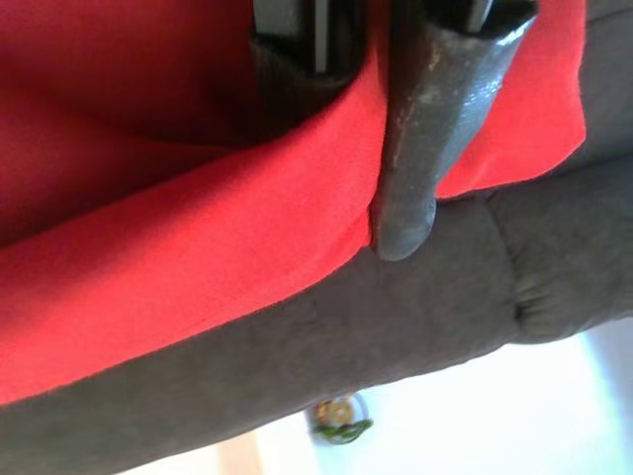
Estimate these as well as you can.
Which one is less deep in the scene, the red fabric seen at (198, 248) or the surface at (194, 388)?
It looks like the red fabric seen at (198, 248) is nearer.
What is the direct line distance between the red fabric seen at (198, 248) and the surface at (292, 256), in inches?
Somewhere around 0.6 inches.
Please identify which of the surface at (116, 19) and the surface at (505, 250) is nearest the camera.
The surface at (116, 19).
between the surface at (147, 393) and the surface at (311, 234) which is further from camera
Probably the surface at (147, 393).
